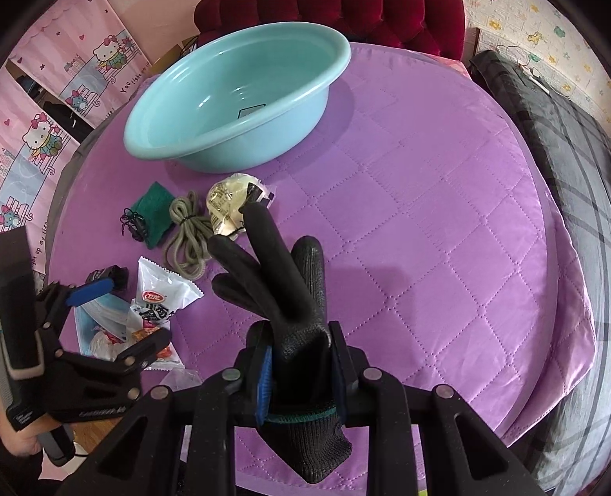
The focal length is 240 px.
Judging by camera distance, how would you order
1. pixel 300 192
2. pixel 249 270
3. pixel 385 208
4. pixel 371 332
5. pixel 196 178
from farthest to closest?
1. pixel 196 178
2. pixel 300 192
3. pixel 385 208
4. pixel 371 332
5. pixel 249 270

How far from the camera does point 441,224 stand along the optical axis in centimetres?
19.1

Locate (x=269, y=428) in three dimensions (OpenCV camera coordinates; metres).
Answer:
(-0.018, 0.089, 0.094)

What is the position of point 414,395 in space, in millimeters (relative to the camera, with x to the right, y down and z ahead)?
(39, 51, 67)

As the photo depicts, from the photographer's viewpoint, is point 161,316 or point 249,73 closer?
point 161,316

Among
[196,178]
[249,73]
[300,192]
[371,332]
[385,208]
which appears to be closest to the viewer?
[371,332]

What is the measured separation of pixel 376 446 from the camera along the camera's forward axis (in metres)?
0.04

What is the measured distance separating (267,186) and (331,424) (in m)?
0.22

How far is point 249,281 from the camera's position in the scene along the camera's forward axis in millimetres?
117

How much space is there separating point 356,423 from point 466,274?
16.7 cm

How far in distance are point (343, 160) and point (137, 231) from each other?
250 millimetres

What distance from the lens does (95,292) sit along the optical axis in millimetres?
173

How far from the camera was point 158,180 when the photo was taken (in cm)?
28.3

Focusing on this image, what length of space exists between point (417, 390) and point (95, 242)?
430 mm

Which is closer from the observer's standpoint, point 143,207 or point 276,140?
point 276,140

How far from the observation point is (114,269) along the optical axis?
8.90 inches

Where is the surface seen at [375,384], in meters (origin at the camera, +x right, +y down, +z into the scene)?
(0.024, 0.045, 0.069)

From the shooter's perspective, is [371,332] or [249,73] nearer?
[371,332]

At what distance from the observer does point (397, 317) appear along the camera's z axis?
6.83 inches

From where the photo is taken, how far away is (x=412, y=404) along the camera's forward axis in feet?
0.21

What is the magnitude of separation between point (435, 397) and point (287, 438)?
74 millimetres

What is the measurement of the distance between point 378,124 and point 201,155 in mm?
194

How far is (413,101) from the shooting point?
9.79 inches
